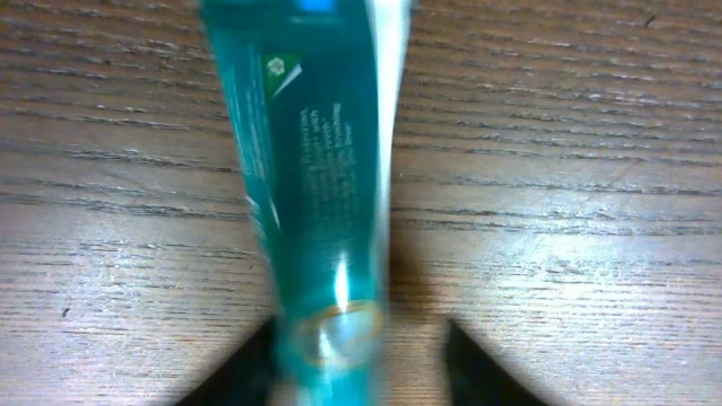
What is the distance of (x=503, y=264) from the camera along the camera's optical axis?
0.306 ft

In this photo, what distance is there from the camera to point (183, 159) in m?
0.074

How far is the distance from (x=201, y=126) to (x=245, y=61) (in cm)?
1.9

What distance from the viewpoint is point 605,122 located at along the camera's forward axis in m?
0.078

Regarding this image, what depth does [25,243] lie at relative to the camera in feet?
0.261

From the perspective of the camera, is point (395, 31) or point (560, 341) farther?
point (560, 341)

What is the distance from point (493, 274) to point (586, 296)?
3.0 cm

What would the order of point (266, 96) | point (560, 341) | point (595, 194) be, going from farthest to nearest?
point (560, 341)
point (595, 194)
point (266, 96)

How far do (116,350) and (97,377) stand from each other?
0.013 m

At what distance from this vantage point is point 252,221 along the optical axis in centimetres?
8.2

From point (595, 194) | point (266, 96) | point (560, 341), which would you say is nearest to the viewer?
point (266, 96)

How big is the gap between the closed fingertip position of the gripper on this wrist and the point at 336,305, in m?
0.020

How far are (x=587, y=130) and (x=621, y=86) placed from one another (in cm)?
1.0

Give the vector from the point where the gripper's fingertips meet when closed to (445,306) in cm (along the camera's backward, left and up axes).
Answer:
(-0.3, -2.3, 0.6)

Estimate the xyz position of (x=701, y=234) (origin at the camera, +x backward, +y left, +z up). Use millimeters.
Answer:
(-94, -88, -8)

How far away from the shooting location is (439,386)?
4.49 inches

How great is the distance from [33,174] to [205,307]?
0.150 feet

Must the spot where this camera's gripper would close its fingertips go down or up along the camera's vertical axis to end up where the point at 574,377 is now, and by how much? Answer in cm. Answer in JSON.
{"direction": "down", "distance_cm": 2.3}

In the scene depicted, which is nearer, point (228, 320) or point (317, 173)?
point (317, 173)

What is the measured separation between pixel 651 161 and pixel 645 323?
55 mm

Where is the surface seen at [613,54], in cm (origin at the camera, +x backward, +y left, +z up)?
(-7.1, -4.9, 2.9)

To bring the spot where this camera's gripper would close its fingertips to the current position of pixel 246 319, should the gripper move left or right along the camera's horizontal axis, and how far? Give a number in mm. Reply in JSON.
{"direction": "left", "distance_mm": 29}

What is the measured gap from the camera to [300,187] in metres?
0.069

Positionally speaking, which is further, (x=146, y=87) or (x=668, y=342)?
(x=668, y=342)

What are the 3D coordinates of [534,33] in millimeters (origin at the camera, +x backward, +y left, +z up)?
(-68, -32, 32)

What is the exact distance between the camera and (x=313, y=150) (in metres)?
0.066

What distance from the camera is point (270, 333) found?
0.088m
